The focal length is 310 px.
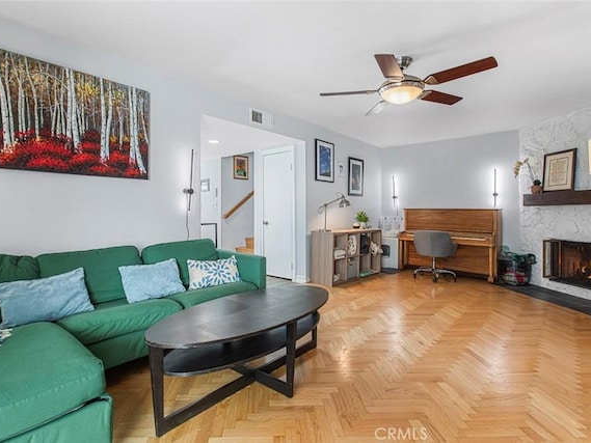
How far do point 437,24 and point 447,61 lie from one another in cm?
62

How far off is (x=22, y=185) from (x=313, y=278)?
3.59m

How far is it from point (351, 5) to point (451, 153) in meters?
4.39

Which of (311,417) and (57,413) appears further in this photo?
(311,417)

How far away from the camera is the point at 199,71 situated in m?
2.87

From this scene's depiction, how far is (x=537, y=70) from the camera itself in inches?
114

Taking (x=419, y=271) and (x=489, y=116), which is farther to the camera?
(x=419, y=271)

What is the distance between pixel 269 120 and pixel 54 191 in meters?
2.50

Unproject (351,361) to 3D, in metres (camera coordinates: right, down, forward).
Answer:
(0.41, 1.03, 2.31)

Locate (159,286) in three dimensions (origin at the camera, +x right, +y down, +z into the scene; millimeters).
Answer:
(-1061, 509, 2398)

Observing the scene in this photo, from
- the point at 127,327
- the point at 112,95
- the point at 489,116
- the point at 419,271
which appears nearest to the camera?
the point at 127,327

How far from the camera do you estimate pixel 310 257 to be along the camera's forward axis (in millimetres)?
4786

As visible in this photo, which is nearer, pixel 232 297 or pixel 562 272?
pixel 232 297

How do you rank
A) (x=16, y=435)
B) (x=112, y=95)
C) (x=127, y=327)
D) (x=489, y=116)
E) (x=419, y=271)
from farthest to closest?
(x=419, y=271) > (x=489, y=116) > (x=112, y=95) > (x=127, y=327) > (x=16, y=435)

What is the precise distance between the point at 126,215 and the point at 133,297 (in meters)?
0.81

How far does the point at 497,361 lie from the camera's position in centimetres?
234

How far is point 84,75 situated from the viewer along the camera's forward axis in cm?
243

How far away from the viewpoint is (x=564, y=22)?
7.17 feet

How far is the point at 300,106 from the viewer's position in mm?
3847

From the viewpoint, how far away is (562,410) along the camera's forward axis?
1780 millimetres

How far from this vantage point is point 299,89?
330cm

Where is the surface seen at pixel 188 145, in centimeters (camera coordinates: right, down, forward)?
(-109, -77, 315)

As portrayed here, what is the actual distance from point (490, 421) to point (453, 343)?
101cm
